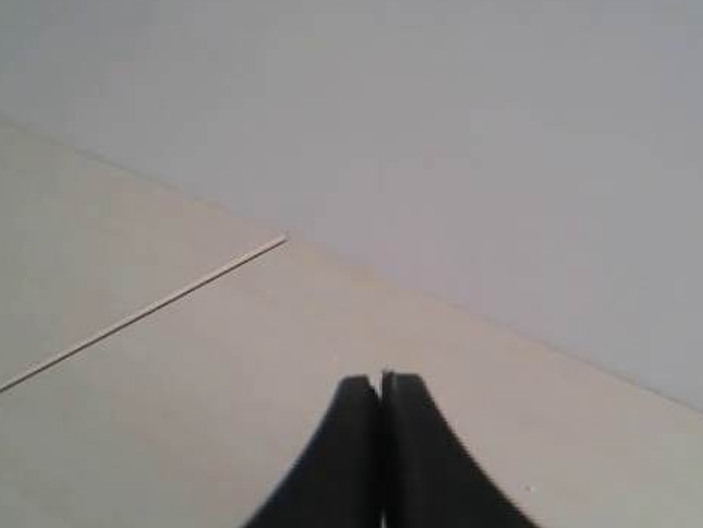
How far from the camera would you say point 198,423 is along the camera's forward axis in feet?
1.604

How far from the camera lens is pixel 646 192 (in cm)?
60.1

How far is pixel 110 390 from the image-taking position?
1.643 feet

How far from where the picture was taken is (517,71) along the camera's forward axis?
23.71 inches

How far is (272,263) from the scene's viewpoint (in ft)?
2.425

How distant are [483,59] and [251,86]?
0.773ft

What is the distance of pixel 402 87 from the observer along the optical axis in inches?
25.67

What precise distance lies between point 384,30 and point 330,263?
24.9 cm

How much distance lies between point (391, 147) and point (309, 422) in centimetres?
28.1

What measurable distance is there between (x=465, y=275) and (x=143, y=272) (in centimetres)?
29.7

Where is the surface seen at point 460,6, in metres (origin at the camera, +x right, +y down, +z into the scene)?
(0.090, -0.212, 0.599)

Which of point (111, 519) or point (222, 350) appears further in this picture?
point (222, 350)

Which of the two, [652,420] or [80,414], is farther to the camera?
[652,420]

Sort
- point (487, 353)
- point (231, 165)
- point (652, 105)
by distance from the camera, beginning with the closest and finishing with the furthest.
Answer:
1. point (652, 105)
2. point (487, 353)
3. point (231, 165)

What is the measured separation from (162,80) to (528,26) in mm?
381

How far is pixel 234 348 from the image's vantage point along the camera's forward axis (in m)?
0.580

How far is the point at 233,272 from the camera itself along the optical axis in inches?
27.71

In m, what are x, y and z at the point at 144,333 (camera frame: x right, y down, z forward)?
(-0.157, 0.053, 0.571)

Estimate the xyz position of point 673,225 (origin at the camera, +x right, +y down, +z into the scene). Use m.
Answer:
(0.266, -0.032, 0.603)

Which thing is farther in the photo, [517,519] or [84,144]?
[84,144]

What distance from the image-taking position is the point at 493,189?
25.84 inches

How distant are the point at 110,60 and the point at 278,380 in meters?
0.423

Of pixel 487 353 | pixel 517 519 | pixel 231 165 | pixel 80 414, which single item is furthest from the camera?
pixel 231 165
